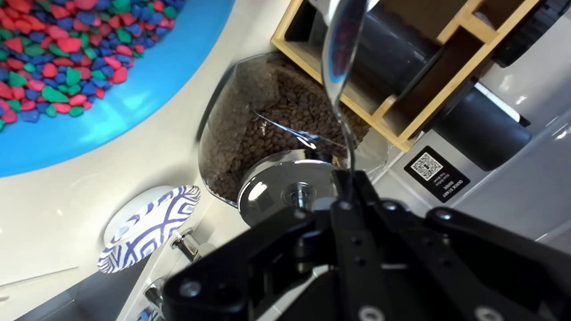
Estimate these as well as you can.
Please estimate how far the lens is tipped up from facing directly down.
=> About 79 degrees
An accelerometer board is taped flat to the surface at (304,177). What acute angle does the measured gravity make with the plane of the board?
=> About 40 degrees
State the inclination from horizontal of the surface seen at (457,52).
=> About 64 degrees
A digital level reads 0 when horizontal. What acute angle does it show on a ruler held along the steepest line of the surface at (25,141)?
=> About 66 degrees
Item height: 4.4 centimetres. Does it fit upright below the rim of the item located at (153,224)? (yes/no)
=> No
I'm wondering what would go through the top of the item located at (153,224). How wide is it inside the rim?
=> About 13.7 centimetres
